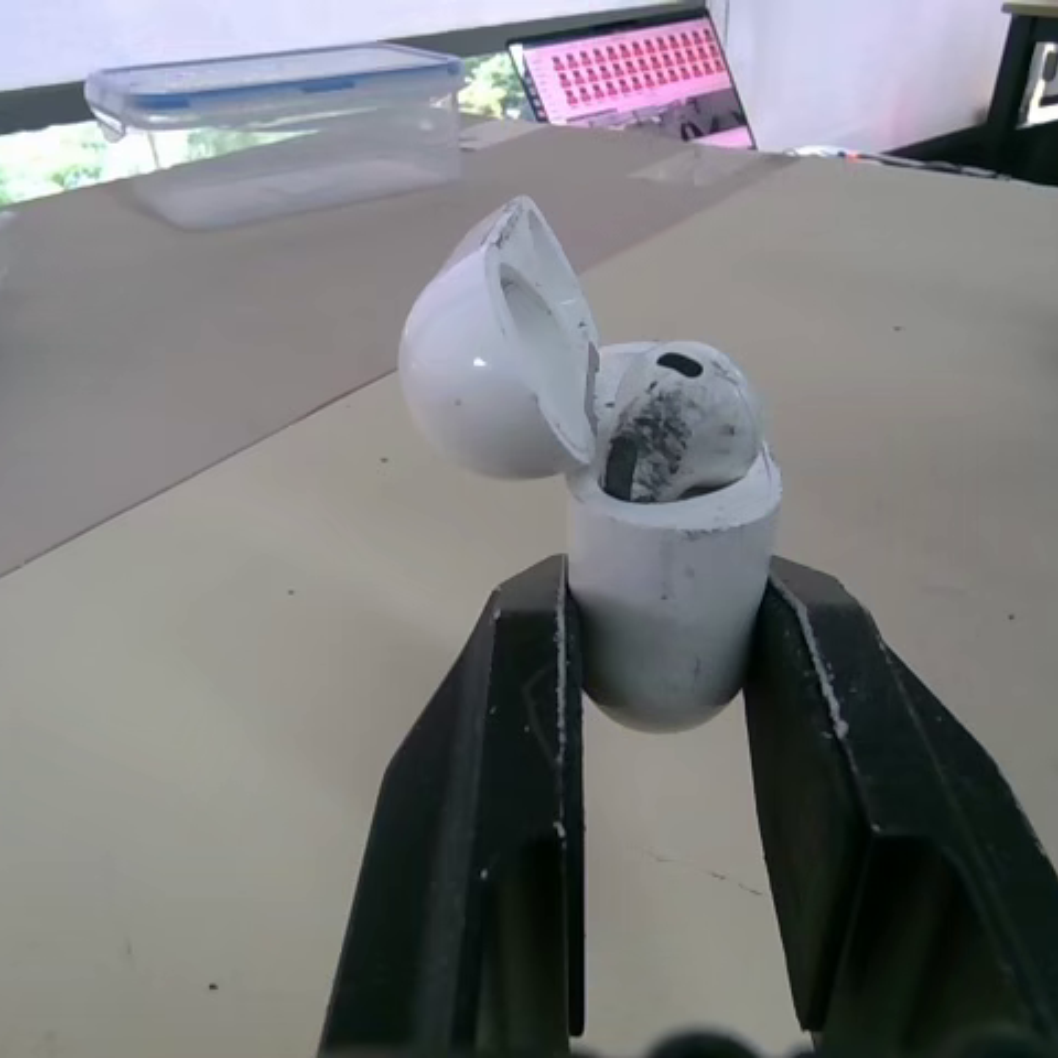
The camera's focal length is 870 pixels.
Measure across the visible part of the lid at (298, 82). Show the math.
Physical size ≈ 21.3 cm
Edges: (89, 103), (462, 67)
Size in the image = √((462 − 89)² + (103 − 67)²) = 375 px
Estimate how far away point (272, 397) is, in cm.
31.2
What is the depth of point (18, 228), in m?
0.489
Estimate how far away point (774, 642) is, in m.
0.081
